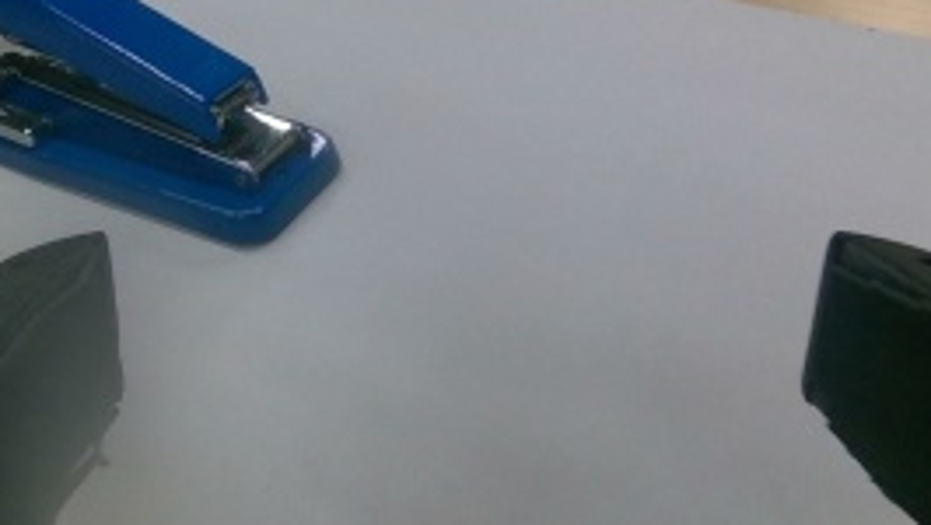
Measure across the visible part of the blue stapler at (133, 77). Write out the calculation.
True size: about 5.8 cm
Edge pixels: (89, 193), (158, 14)
Apparent size = sqrt((158 - 89)^2 + (193 - 14)^2) = 192 px
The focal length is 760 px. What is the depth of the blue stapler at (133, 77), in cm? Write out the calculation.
Distance from the camera = focal length * true size / apparent size = 760 * 5.8 / 192 = 23.0 cm
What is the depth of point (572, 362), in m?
0.180
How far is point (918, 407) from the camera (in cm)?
7.9
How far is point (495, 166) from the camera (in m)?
0.240
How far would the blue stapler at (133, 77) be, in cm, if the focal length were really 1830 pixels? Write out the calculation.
Distance from the camera = focal length * true size / apparent size = 1830 * 5.8 / 192 = 55.3 cm
